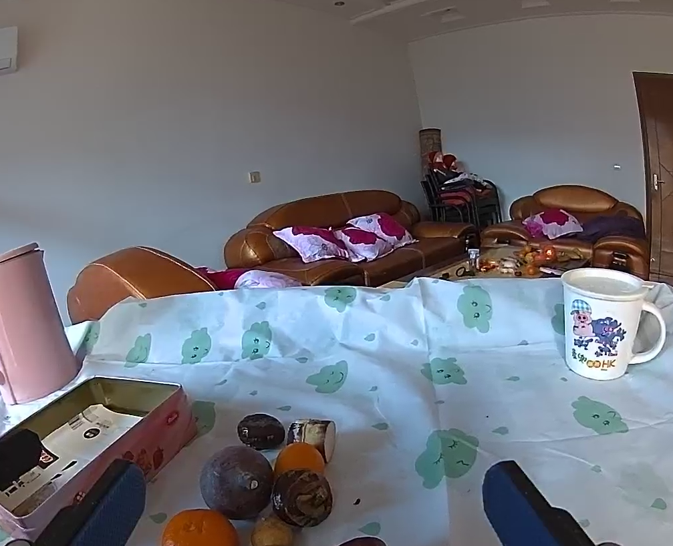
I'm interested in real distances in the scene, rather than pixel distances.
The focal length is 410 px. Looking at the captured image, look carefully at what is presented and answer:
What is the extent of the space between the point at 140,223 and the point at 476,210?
125.18 inches

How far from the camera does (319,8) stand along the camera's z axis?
354.1 cm

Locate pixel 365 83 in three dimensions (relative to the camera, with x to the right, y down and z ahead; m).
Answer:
(0.325, -2.055, 4.086)

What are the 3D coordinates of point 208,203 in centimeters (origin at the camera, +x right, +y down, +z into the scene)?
(-92.1, -53.4, 288.9)

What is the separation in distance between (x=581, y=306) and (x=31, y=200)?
2666mm

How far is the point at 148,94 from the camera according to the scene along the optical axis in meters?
2.49

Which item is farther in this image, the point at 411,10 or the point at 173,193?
the point at 411,10

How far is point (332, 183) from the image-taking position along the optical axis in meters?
3.78

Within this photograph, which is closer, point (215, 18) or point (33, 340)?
point (33, 340)

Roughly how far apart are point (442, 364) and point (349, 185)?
3645 millimetres

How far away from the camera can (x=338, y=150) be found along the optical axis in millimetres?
3834

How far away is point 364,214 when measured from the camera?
11.802 feet

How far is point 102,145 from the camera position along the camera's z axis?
2.29 metres

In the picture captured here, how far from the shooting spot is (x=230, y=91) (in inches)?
116.83

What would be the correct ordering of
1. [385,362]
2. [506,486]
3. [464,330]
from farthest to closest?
[464,330] → [385,362] → [506,486]

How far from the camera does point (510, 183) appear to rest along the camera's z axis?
4.26 m

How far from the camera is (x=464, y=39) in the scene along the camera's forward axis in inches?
164.17

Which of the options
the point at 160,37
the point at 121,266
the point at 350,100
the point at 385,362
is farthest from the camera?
the point at 350,100

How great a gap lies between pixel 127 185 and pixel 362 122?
2.50 meters

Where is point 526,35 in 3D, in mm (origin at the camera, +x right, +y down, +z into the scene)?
(2103, -2752, 3672)

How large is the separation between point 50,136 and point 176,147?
910 millimetres

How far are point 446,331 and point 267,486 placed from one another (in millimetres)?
317

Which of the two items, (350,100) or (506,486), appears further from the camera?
(350,100)
